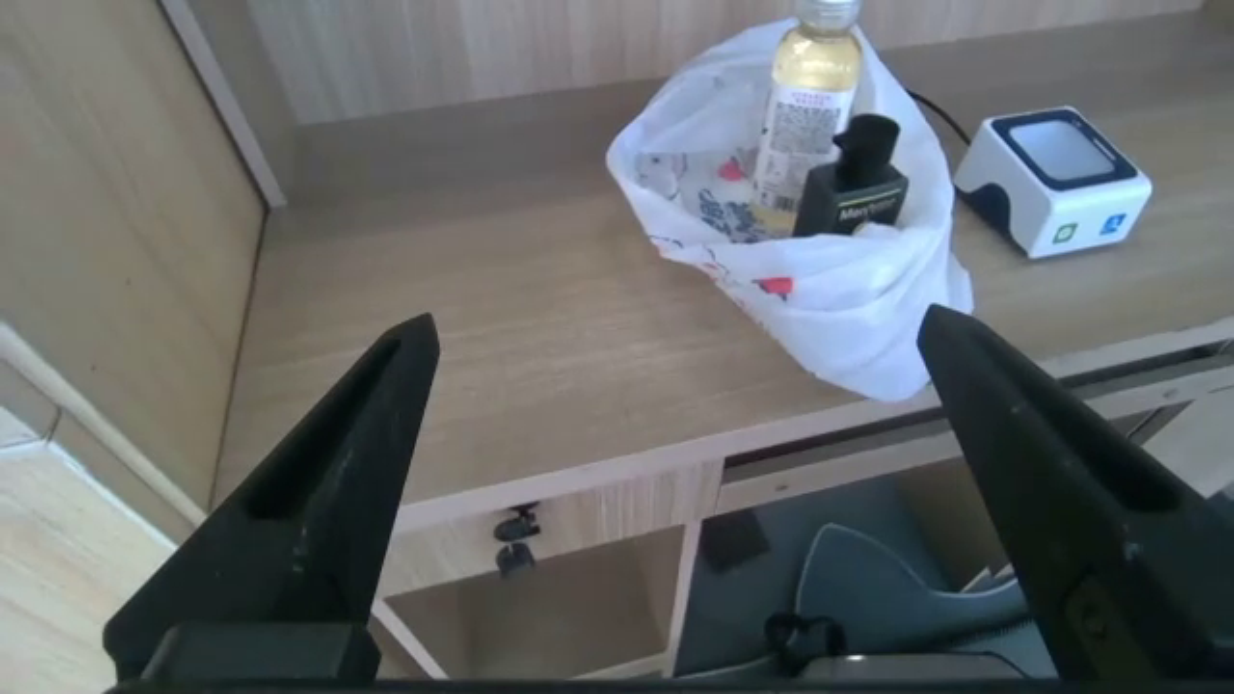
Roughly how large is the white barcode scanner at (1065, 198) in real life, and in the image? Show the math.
True size ≈ 14.1 cm
Endpoints: (984, 122), (1113, 243)
Apparent size = √((1113 − 984)² + (243 − 122)²) = 177 px
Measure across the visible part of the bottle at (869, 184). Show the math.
True size ≈ 6.0 cm
Endpoints: (813, 169), (905, 194)
Apparent size = √((905 − 813)² + (194 − 169)²) = 95 px
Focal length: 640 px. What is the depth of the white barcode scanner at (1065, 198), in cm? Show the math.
Distance from the camera = focal length × true size ÷ apparent size = 640 × 14.1 ÷ 177 = 51.0 cm
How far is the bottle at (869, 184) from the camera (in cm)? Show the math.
Distance from the camera = focal length × true size ÷ apparent size = 640 × 6.0 ÷ 95 = 40.4 cm
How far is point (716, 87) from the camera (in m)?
0.541
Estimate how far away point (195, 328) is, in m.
0.385
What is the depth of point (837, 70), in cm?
43.1
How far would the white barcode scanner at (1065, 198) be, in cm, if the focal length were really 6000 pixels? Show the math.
Distance from the camera = focal length × true size ÷ apparent size = 6000 × 14.1 ÷ 177 = 478.0 cm
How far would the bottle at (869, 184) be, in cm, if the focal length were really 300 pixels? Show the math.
Distance from the camera = focal length × true size ÷ apparent size = 300 × 6.0 ÷ 95 = 18.9 cm
